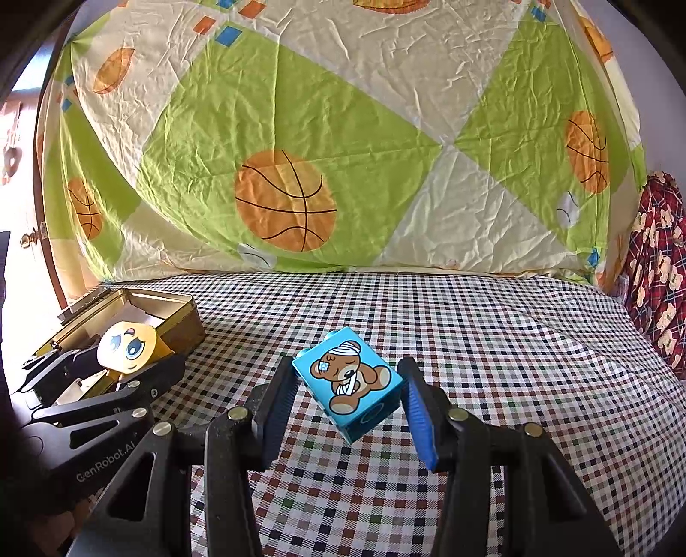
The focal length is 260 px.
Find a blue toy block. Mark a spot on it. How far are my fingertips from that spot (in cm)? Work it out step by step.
Where the fingertips would meet: at (348, 367), depth ≈ 12.9 cm
Blue toy block: at (353, 385), depth ≈ 9.9 cm
Forward = object depth - fingertip depth = 9.9 - 12.9 = -3.0 cm
Right of the fingertips ≈ 0.2 cm
Down from the fingertips ≈ -0.1 cm
Straight-line distance = √(forward² + right² + down²) = √((-3.0)² + 0.2² + (-0.1)²) = 3.0 cm
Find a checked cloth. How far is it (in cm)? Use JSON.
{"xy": [551, 352], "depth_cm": 22.7}
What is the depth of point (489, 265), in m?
0.39
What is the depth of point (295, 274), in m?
0.45
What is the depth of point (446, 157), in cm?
31.8
